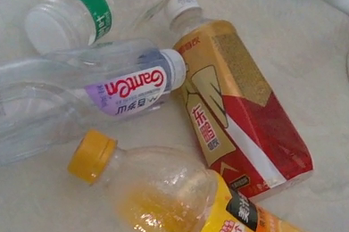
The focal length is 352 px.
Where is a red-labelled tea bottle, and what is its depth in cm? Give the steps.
Location: (234, 110)
Opposite edges: (189, 117), (261, 74)
Apparent size = √((261 − 189)² + (117 − 74)²) = 84 px
True size ≈ 6.4 cm
Distance from the camera = focal length × true size ÷ apparent size = 352 × 6.4 ÷ 84 = 26.8 cm
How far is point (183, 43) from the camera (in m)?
0.27
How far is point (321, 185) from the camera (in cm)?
36.6
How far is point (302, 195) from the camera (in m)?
0.34
